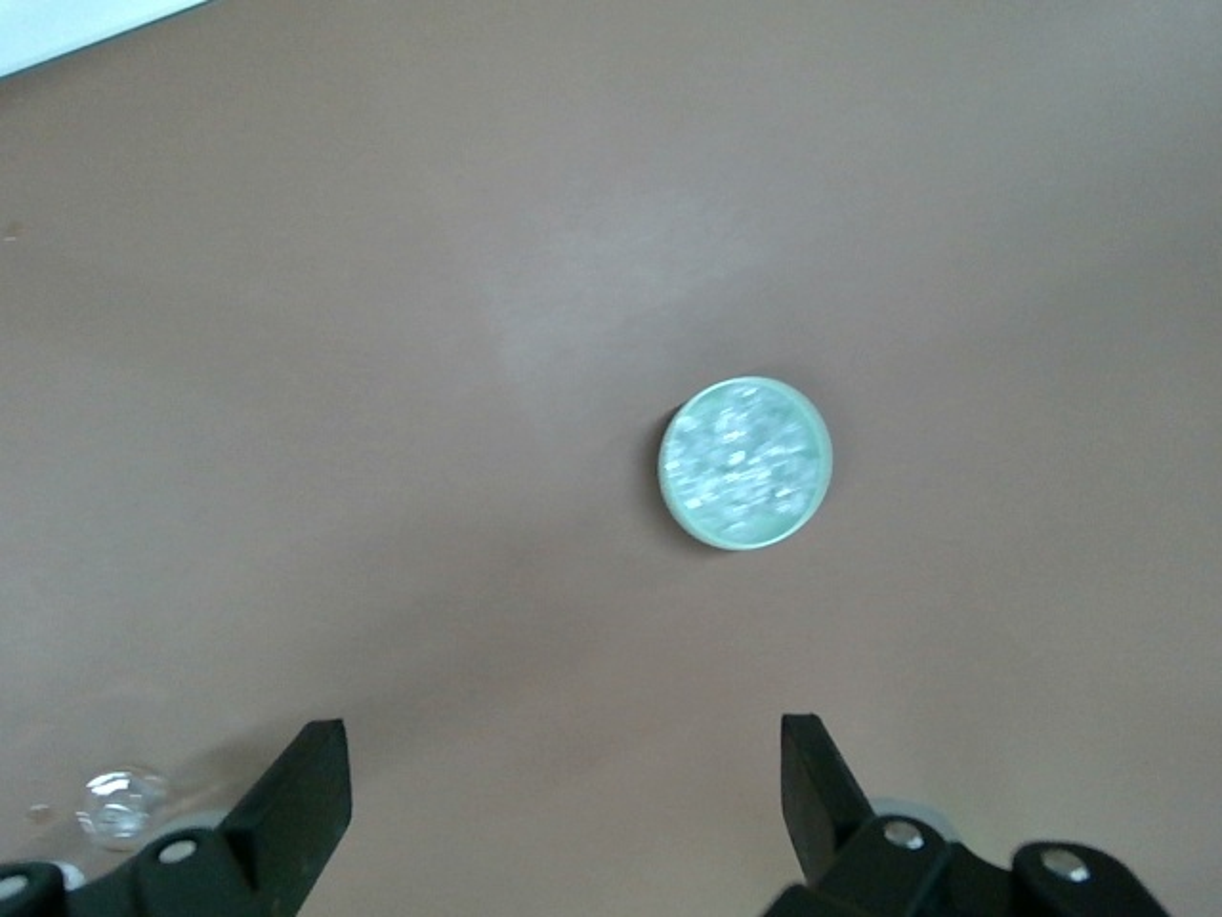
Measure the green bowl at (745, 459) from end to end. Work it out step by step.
True size ≈ 13.6 cm
Edge pixels: (745, 377), (745, 549)
Size in the image = 549 - 377 = 172 px
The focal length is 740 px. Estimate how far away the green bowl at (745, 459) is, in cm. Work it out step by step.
Distance from the camera = focal length · true size / size in the image = 740 · 13.6 / 172 = 58.5 cm
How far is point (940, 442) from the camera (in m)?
0.658
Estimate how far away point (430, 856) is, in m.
0.627
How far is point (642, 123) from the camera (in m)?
0.602
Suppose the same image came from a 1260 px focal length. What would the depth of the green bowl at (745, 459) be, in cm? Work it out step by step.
Distance from the camera = focal length · true size / size in the image = 1260 · 13.6 / 172 = 99.6 cm
